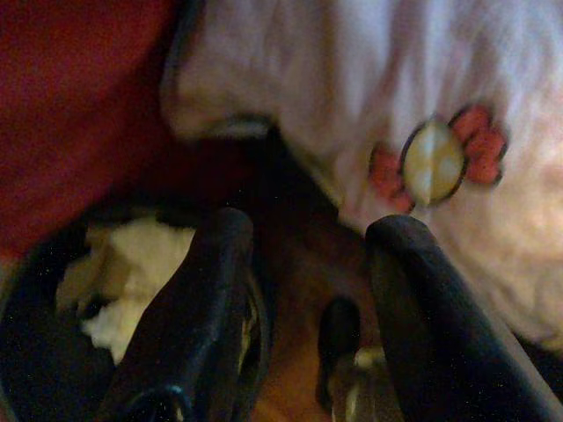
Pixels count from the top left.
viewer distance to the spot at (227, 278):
6.9 centimeters
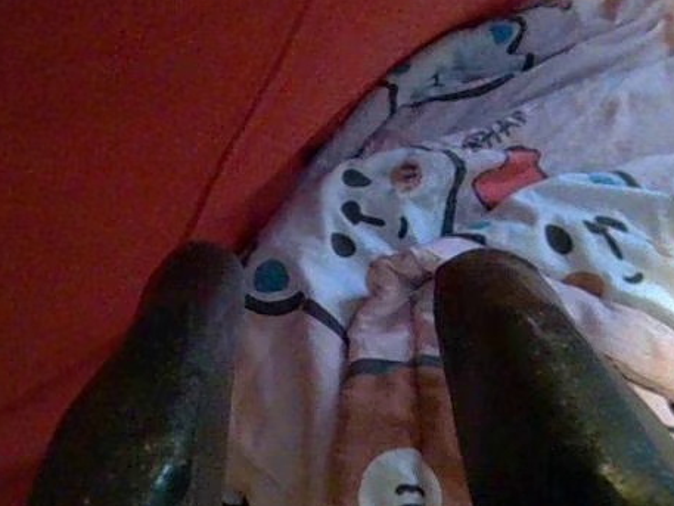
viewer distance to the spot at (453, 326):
9.7 centimeters
